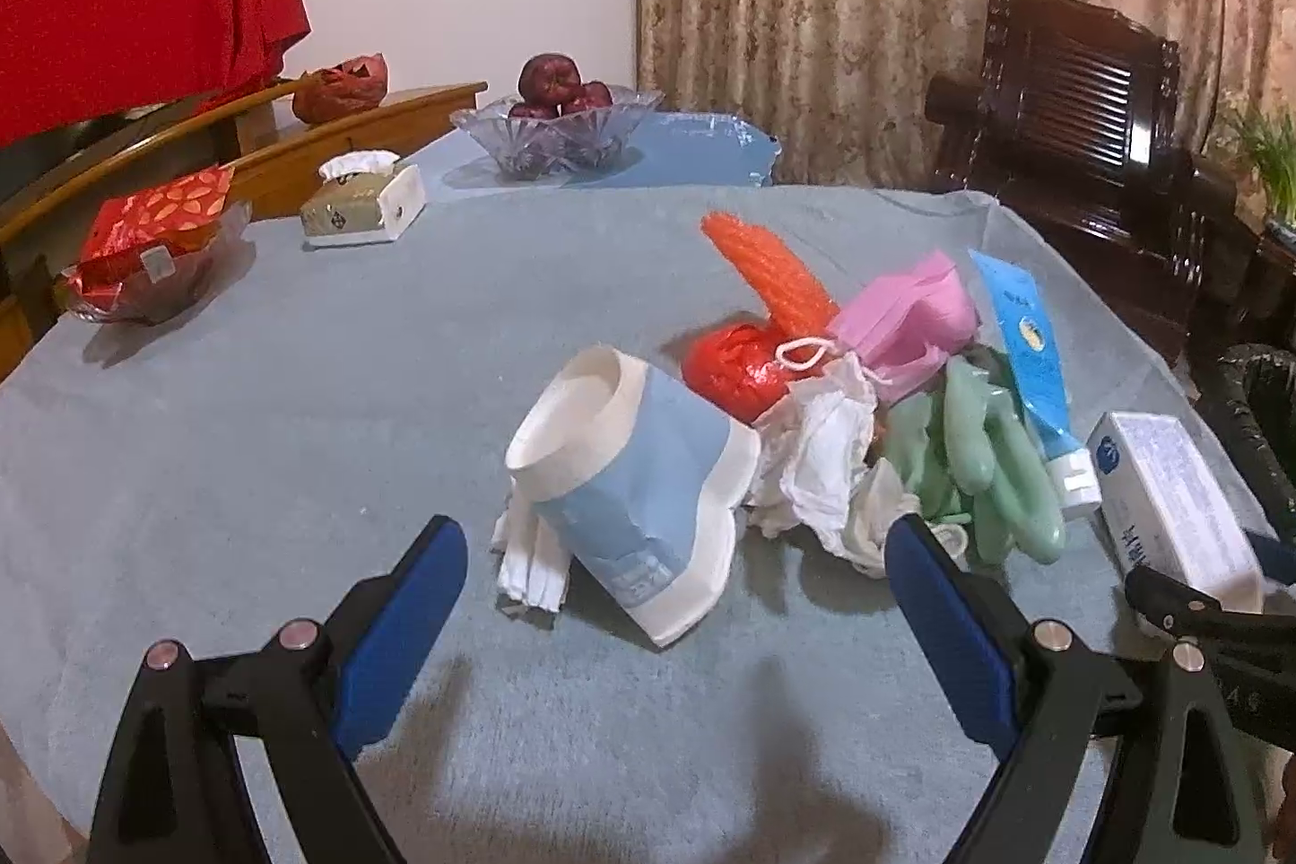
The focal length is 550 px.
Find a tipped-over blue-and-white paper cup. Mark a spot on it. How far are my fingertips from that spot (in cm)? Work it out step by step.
Where the fingertips would meet: at (676, 520), depth: about 13.1 cm
Tipped-over blue-and-white paper cup: at (633, 479), depth: about 14.9 cm
Ahead = object depth - fingertip depth = 14.9 - 13.1 = 1.8 cm
Right of the fingertips: about -1.2 cm
Down from the fingertips: about -0.7 cm
Straight-line distance = sqrt(ahead^2 + right^2 + down^2) = sqrt(1.8^2 + (-1.2)^2 + (-0.7)^2) = 2.3 cm
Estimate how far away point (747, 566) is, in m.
0.193
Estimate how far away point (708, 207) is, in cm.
46.8
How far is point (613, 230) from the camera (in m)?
0.452
